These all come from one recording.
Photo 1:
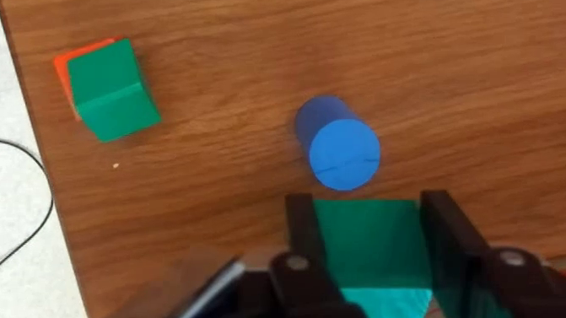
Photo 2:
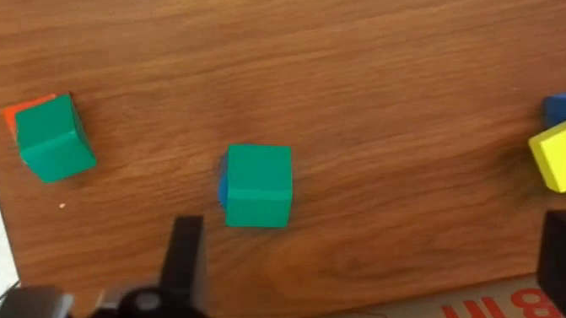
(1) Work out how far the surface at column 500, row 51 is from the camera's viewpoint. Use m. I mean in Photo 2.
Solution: 0.342 m
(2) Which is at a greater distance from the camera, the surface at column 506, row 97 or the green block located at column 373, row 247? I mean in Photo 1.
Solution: the surface at column 506, row 97
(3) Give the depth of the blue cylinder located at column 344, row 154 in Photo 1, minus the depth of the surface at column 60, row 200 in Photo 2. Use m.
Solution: -0.093 m
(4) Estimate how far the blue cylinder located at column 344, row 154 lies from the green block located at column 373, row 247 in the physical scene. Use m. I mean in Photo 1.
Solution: 0.090 m
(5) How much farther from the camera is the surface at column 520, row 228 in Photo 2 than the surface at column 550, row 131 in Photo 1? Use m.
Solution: 0.051 m
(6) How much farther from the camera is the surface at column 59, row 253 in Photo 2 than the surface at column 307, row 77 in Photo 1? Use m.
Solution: 0.049 m
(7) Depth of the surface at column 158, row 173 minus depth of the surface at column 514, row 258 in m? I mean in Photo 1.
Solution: 0.168 m
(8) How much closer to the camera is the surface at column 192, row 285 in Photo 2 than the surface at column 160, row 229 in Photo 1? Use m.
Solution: 0.183 m
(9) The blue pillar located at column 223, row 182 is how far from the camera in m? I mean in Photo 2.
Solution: 0.309 m
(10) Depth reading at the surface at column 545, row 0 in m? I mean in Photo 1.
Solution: 0.292 m
